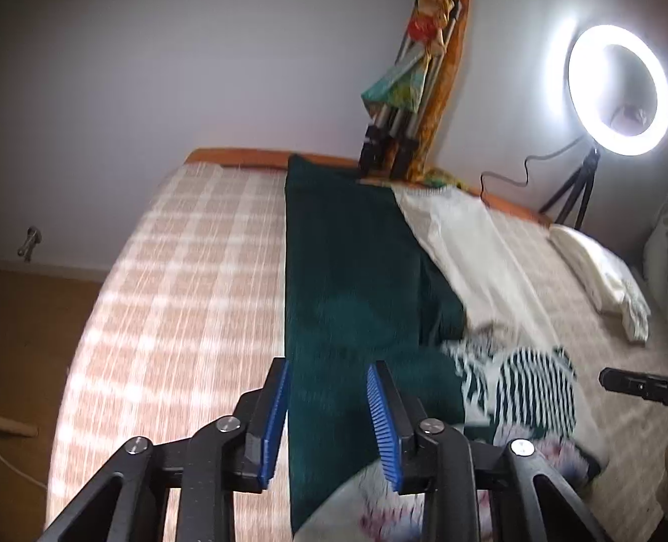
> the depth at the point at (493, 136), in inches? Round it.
Roughly 18 inches from the viewpoint.
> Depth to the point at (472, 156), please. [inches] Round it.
Looks like 19 inches.
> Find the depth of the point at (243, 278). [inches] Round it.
I'd say 10 inches.
